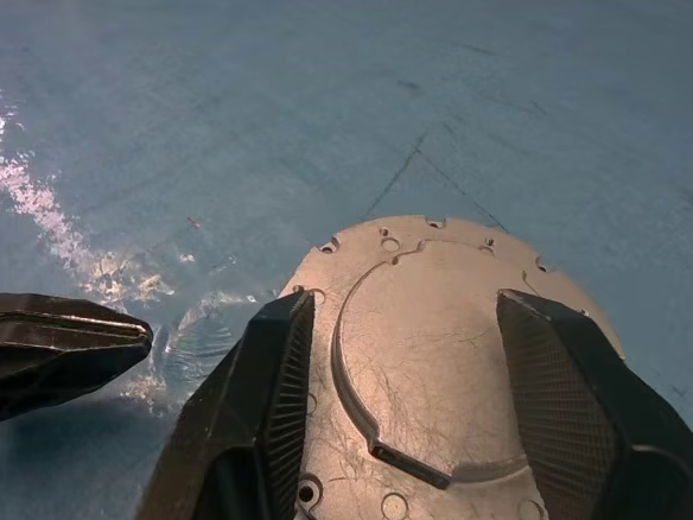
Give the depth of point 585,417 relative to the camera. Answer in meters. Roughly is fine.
Maybe 0.07 meters.
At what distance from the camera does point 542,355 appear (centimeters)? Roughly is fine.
That's 8 centimeters.
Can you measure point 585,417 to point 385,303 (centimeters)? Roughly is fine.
roughly 5 centimeters
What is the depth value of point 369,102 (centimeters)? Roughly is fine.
Estimated at 26 centimeters.
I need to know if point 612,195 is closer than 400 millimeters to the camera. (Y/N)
Y
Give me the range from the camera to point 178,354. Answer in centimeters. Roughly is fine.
About 16 centimeters.
